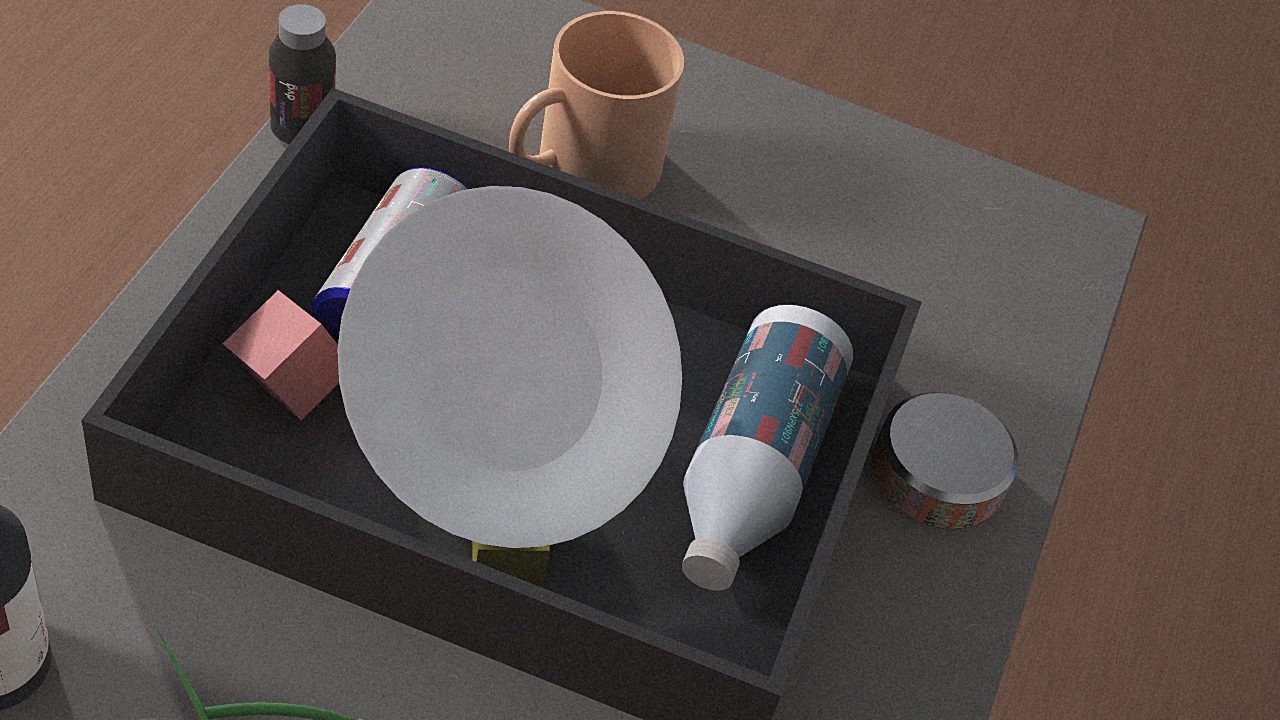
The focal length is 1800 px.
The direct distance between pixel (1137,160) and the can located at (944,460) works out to 164.8 cm.
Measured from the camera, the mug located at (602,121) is 116.9 cm away.
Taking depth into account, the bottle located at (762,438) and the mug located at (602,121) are 26.2 cm apart.
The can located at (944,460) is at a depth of 108.3 cm.
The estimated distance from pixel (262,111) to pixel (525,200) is 147.8 cm.
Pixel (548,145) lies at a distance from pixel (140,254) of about 115.1 cm.
